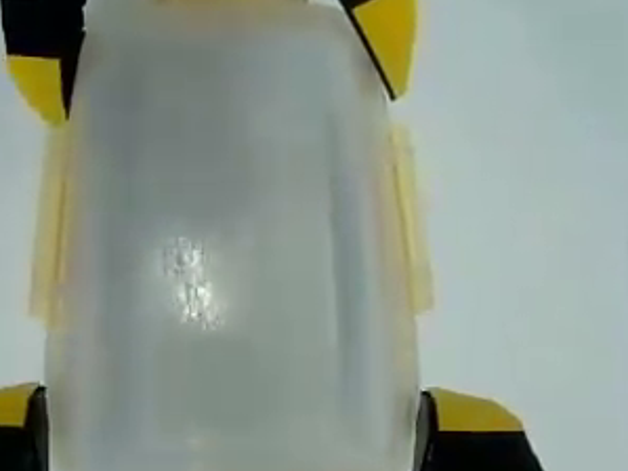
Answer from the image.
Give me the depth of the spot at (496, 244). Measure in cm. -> About 22.6 cm
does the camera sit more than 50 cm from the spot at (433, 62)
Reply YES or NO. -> NO
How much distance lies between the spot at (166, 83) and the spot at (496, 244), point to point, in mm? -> About 188 mm
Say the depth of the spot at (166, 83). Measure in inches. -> About 7.4 in
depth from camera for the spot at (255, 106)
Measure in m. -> About 0.197 m
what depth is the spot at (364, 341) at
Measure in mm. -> About 190 mm
